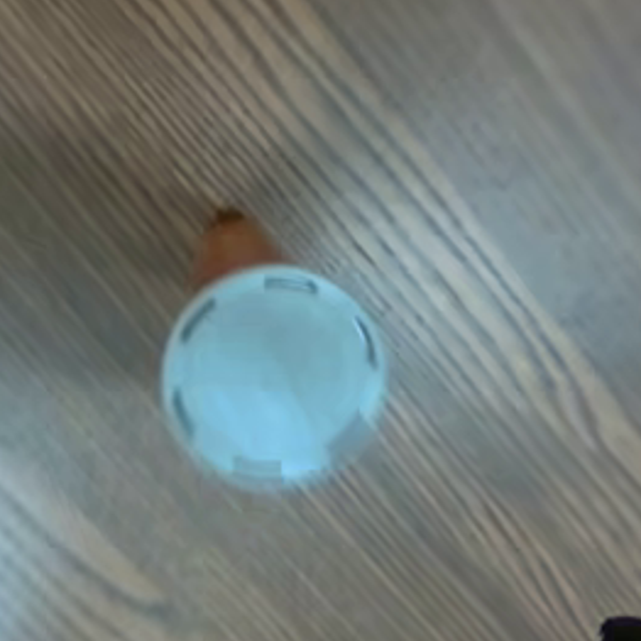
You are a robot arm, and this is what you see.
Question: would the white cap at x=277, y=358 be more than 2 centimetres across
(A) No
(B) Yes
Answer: B

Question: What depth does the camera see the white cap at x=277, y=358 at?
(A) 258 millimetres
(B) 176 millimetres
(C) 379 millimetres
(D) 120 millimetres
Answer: D

